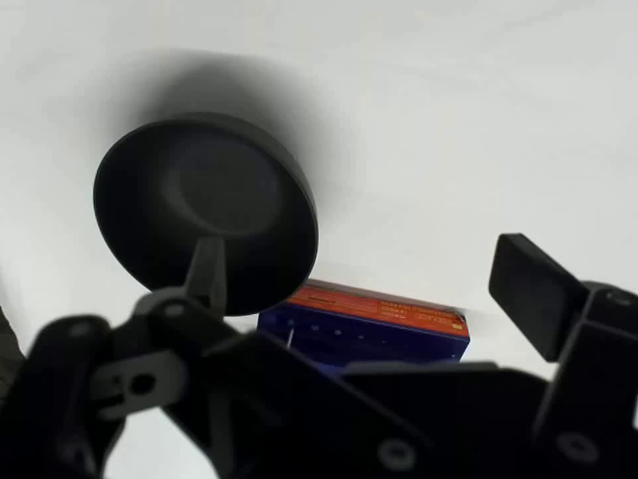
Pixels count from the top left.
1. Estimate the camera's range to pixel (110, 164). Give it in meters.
0.342 m
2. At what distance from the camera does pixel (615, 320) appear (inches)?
4.3 in
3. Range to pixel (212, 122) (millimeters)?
313 mm
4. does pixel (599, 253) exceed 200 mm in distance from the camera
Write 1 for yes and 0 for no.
1
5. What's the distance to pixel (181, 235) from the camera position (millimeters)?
422 mm
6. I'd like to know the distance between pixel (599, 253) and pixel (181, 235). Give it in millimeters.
344 mm
